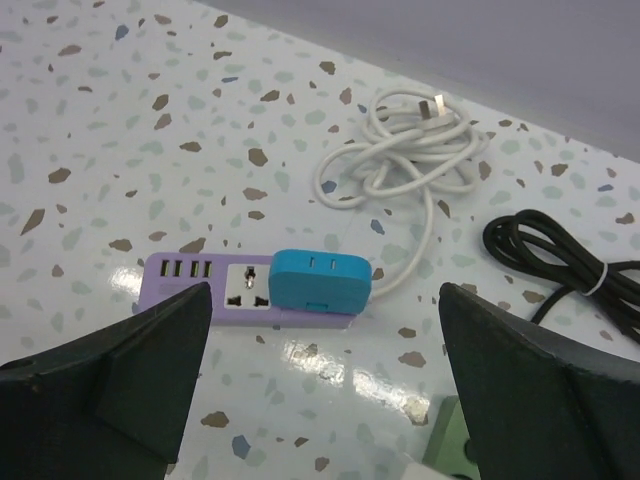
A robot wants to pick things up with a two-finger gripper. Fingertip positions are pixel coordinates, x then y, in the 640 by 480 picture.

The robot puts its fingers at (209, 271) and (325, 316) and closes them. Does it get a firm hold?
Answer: No

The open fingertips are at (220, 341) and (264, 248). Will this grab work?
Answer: Yes

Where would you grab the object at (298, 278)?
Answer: [[277, 329], [278, 233]]

